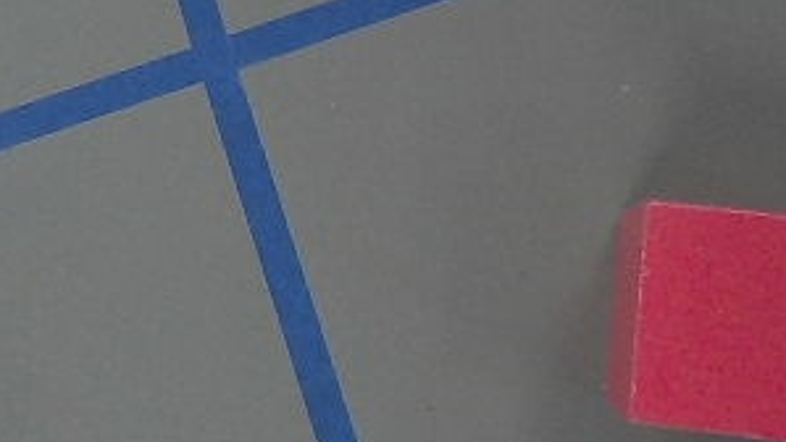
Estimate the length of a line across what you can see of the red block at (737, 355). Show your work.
Real span ≈ 5.0 cm
Opposite edges: (729, 433), (752, 211)
Apparent span = sqrt((752 - 729)^2 + (433 - 211)^2) = 223 px
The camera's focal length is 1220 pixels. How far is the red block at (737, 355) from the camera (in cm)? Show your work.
Depth = focal length * real span / apparent span = 1220 * 5.0 / 223 = 27.4 cm
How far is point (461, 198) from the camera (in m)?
0.330
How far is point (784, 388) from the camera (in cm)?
27.1
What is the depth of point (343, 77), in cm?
33.5
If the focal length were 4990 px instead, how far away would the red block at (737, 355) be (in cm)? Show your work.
Depth = focal length * real span / apparent span = 4990 * 5.0 / 223 = 111.9 cm
